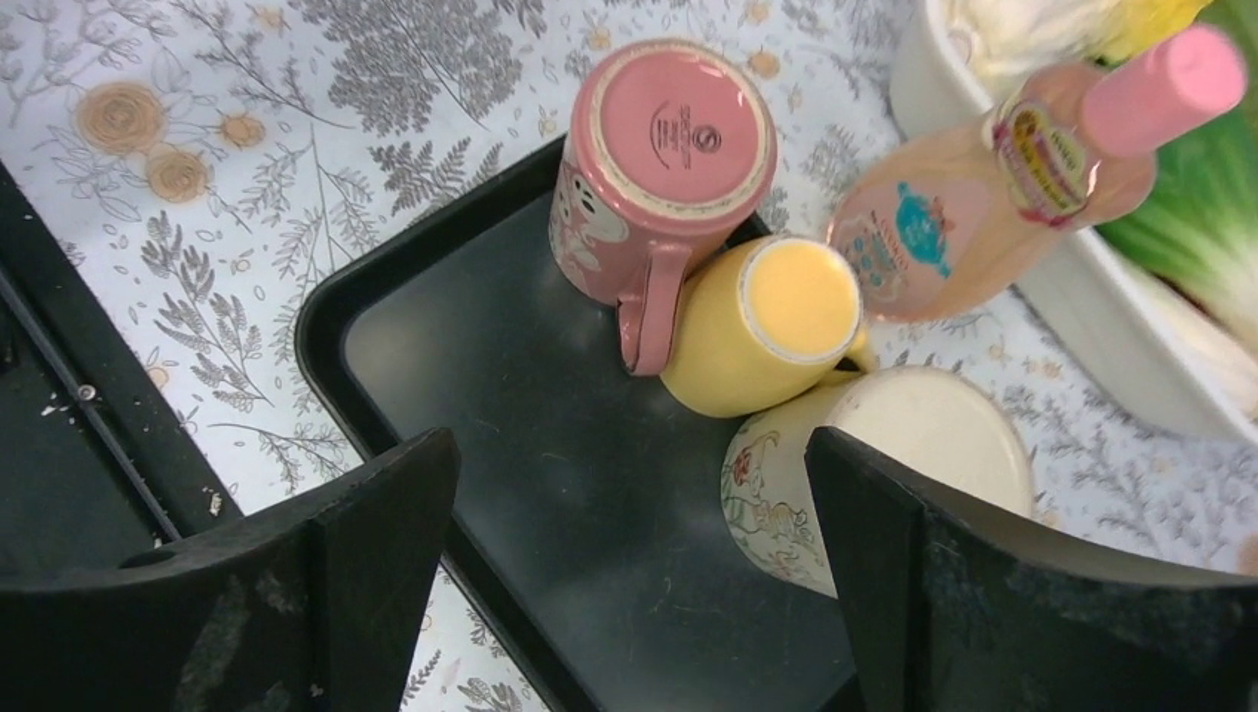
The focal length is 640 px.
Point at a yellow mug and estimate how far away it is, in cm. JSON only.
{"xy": [770, 318], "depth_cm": 26.2}
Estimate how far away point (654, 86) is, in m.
0.256
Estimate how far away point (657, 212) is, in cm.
24.6
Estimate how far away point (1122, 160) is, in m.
0.223
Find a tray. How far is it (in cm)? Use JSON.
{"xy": [451, 337], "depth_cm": 33.6}
